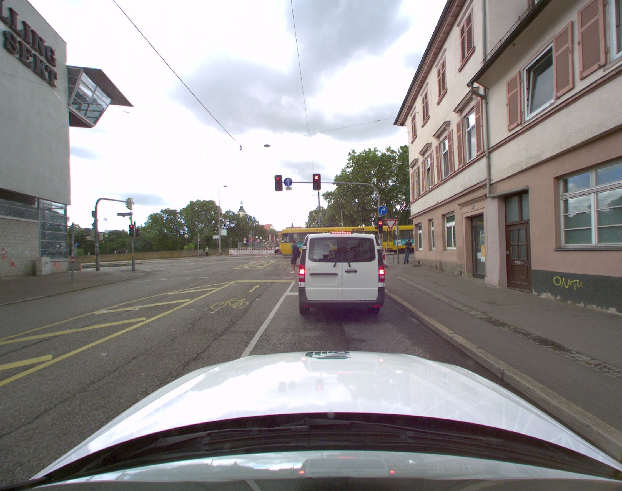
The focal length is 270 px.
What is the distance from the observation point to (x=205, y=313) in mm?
6492

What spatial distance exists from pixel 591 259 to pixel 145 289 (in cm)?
1363

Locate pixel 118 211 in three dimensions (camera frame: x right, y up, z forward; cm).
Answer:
(-1277, 222, 1865)

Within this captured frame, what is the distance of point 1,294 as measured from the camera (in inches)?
437

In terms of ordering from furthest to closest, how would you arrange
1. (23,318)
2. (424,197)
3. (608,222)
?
(424,197)
(23,318)
(608,222)

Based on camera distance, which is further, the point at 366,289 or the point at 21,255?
the point at 21,255

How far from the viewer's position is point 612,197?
210 inches

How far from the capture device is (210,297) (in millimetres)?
8506

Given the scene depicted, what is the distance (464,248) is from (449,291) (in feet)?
11.7

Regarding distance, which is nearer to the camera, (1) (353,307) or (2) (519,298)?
(1) (353,307)

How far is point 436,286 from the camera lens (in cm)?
956

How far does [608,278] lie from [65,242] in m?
27.8

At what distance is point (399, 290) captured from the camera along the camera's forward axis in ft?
28.8

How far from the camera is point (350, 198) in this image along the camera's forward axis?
1625 inches

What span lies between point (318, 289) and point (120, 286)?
35.9 ft

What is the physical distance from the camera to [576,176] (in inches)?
242

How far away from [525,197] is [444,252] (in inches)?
234

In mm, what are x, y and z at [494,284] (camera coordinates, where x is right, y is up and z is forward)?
(6300, -1333, 8896)

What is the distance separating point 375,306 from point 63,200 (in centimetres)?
2215

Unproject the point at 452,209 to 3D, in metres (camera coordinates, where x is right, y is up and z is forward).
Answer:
(6.64, 1.64, 12.26)

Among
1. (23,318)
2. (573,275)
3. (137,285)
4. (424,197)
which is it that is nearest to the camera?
(573,275)

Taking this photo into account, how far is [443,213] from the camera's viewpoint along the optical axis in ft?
43.9

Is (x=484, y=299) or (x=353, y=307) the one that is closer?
(x=353, y=307)
